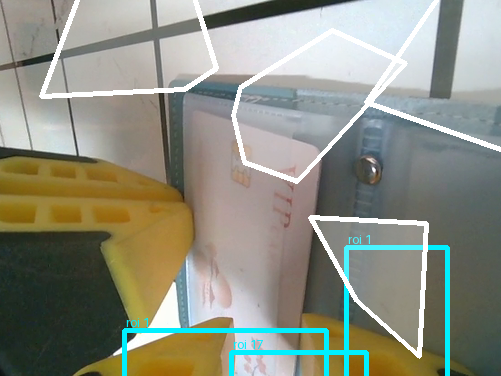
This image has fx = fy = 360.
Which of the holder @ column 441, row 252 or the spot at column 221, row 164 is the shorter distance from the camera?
the holder @ column 441, row 252
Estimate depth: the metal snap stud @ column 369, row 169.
approximately 78 mm
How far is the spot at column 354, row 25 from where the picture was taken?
approximately 77 mm
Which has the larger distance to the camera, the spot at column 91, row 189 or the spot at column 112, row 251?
the spot at column 91, row 189
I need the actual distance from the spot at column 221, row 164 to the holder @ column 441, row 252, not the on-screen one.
approximately 65 mm
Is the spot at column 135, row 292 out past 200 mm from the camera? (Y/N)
N
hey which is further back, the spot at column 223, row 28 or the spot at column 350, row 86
the spot at column 223, row 28
